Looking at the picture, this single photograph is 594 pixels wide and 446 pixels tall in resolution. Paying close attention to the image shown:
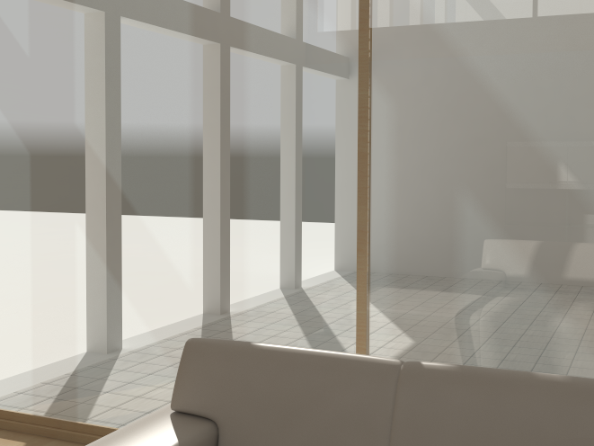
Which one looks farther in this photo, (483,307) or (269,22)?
(269,22)

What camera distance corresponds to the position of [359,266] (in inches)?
144

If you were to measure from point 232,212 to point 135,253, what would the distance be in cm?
62

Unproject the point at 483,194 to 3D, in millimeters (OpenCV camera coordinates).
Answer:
(798, -122, 3404)

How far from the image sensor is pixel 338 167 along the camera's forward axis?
12.1 ft

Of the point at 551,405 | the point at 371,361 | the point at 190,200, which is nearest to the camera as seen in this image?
the point at 551,405

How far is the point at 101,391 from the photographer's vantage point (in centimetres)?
435

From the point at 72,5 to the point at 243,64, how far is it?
3.62 feet

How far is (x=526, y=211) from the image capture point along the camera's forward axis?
3.33 meters

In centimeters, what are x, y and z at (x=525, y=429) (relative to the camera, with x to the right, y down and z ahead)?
(72, 65, 253)

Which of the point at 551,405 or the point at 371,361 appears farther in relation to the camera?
the point at 371,361

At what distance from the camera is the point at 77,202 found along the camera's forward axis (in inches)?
171

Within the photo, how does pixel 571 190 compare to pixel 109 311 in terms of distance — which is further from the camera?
pixel 109 311

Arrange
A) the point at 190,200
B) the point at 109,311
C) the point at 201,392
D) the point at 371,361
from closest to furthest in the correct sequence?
the point at 371,361 < the point at 201,392 < the point at 190,200 < the point at 109,311

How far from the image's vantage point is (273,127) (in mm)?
3821

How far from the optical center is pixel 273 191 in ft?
12.6

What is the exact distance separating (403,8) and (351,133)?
60 centimetres

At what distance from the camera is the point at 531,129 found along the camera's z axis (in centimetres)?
330

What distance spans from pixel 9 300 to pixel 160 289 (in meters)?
1.03

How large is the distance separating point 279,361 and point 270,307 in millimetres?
956

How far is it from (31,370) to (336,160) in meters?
2.19

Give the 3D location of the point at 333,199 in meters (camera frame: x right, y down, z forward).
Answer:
(0.17, -0.11, 3.72)

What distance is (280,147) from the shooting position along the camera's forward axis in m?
3.81
